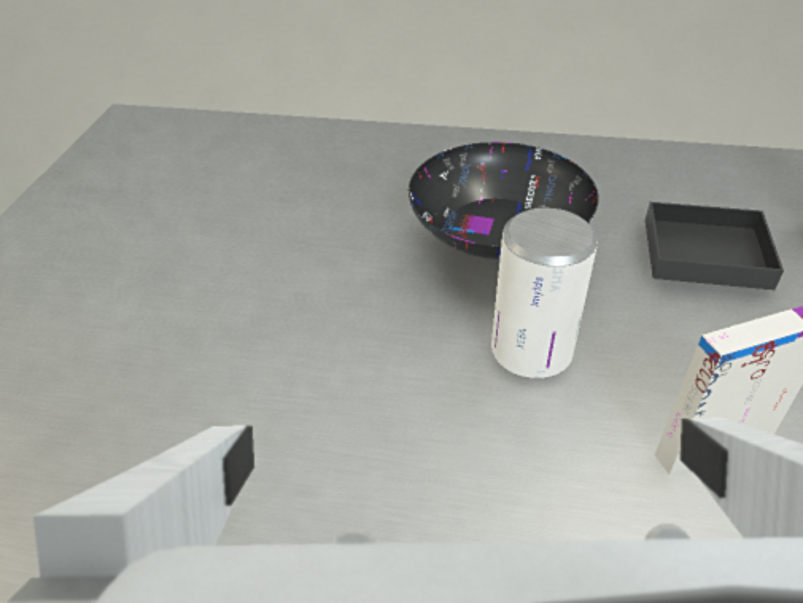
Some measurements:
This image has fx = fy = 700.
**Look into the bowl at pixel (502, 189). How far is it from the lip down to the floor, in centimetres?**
approximately 4 cm

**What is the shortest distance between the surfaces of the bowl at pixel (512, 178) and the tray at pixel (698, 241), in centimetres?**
approximately 6 cm

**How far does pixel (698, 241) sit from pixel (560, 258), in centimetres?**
approximately 28 cm

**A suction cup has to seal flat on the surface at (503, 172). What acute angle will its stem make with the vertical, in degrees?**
approximately 42°

